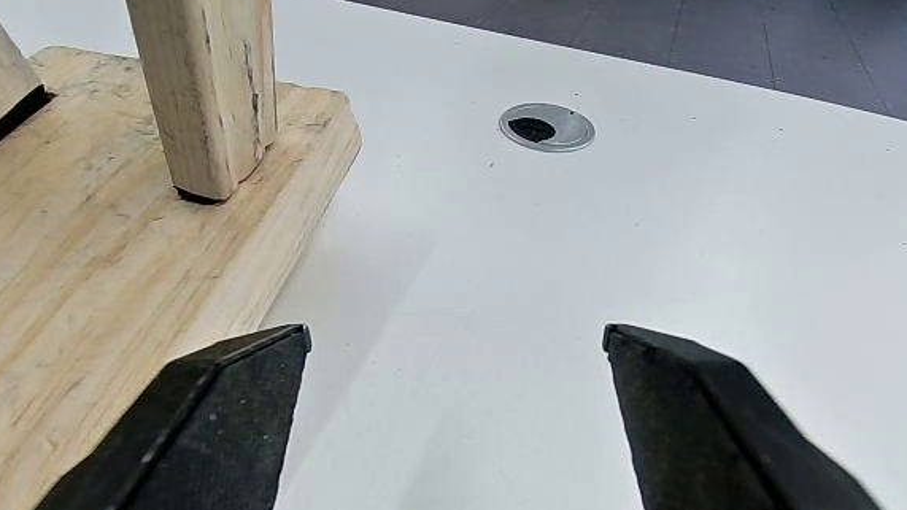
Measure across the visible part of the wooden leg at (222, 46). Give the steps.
True size: about 3.5 cm
Edges: (138, 50), (272, 44)
Apparent size = sqrt((272 - 138)^2 + (50 - 44)^2) = 134 px
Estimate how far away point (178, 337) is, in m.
0.130
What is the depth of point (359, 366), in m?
0.174
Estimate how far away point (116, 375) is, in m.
0.123
